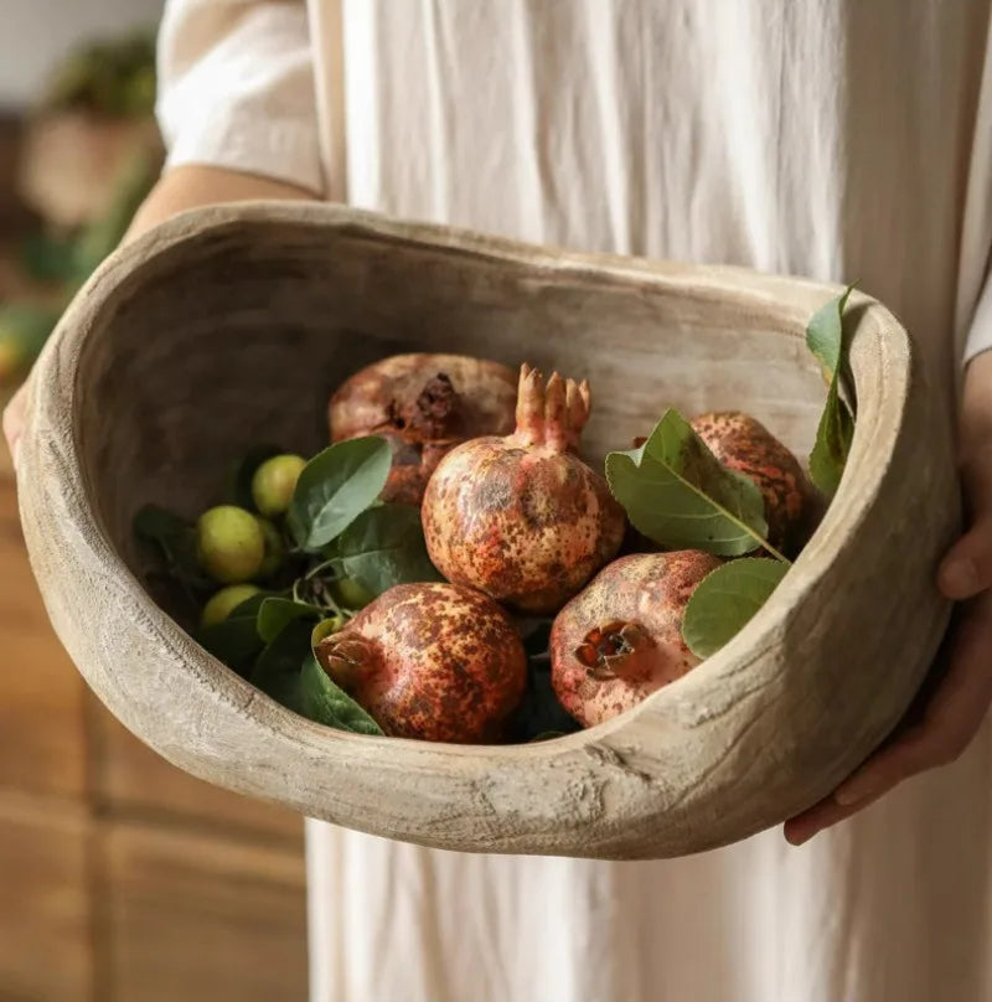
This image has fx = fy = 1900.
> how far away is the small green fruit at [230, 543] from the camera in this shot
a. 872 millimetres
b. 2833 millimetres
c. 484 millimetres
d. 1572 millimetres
a
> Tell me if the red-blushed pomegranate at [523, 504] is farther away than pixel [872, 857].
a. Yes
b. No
b
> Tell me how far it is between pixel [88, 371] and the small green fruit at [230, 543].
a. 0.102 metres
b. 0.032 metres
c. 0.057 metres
a
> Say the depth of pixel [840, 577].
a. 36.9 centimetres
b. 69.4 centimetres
b
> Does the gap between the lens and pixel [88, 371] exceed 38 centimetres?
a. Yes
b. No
a
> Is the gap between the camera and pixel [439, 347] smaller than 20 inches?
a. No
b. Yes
a
